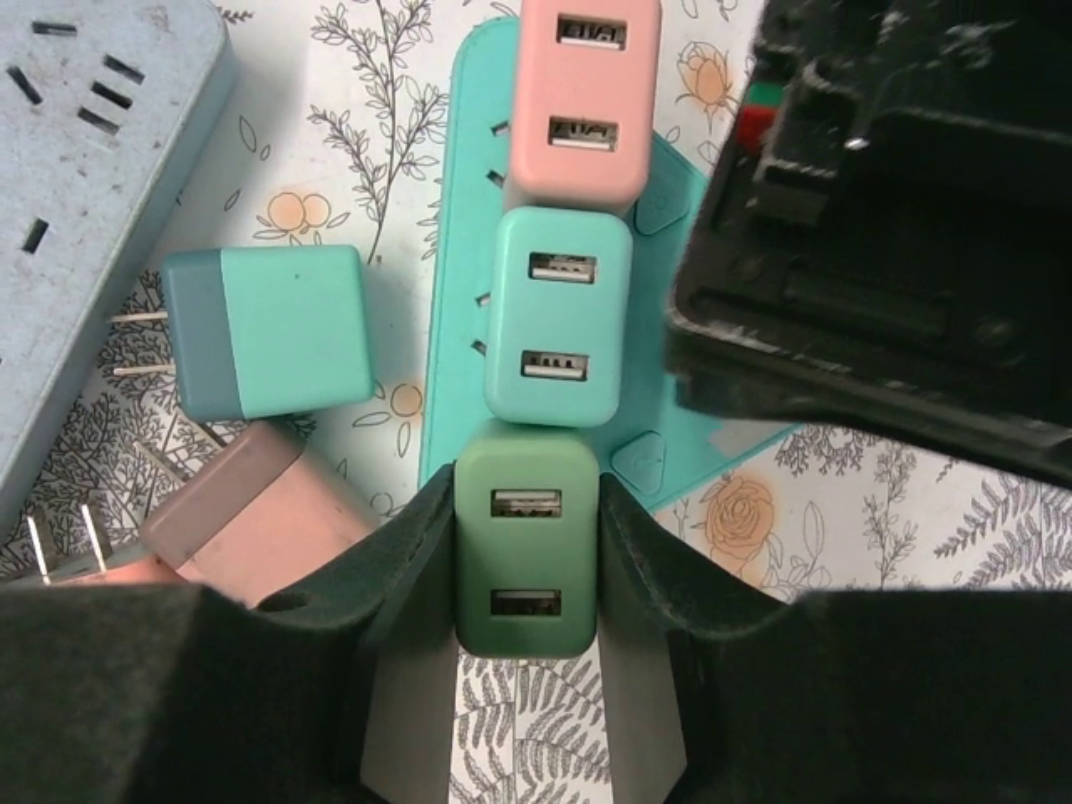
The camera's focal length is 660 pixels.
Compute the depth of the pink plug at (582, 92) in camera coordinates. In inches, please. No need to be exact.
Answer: 4 inches
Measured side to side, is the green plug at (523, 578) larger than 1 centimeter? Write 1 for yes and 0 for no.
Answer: 1
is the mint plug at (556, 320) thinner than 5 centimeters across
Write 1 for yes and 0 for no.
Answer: 1
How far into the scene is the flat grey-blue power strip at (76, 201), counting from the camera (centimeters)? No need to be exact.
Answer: 14 centimeters
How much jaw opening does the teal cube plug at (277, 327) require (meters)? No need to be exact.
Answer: 0.05 meters
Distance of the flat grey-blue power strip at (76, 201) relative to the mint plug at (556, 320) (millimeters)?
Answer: 114 millimeters
